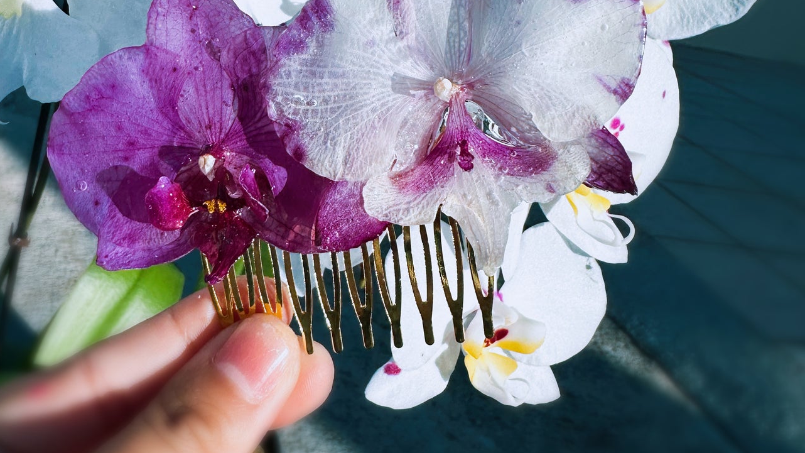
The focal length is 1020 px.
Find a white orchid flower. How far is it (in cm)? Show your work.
Position in the image: (518, 328)
Edge pixels: (366, 394), (601, 278)
Size in pixels = √((601 − 366)² + (394 − 278)²) = 262 px
Real size ≈ 7.9 cm
Distance from the camera = focal length × real size / size in pixels = 1020 × 7.9 / 262 = 30.8 cm
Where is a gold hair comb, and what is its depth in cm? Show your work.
Position in the image: (355, 283)
Edge pixels: (210, 291), (493, 276)
Size in pixels = √((493 − 210)² + (291 − 276)²) = 283 px
Real size ≈ 6.6 cm
Distance from the camera = focal length × real size / size in pixels = 1020 × 6.6 / 283 = 23.8 cm
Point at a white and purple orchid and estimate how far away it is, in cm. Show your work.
Position in the image: (461, 78)
Edge pixels: (269, 99), (640, 56)
Size in pixels = √((640 − 269)² + (99 − 56)²) = 373 px
Real size ≈ 7.4 cm
Distance from the camera = focal length × real size / size in pixels = 1020 × 7.4 / 373 = 20.2 cm
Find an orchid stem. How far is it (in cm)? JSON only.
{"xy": [16, 244], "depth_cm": 42.9}
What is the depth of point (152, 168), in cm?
22.8
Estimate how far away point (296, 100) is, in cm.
19.6
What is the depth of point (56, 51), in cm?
24.2
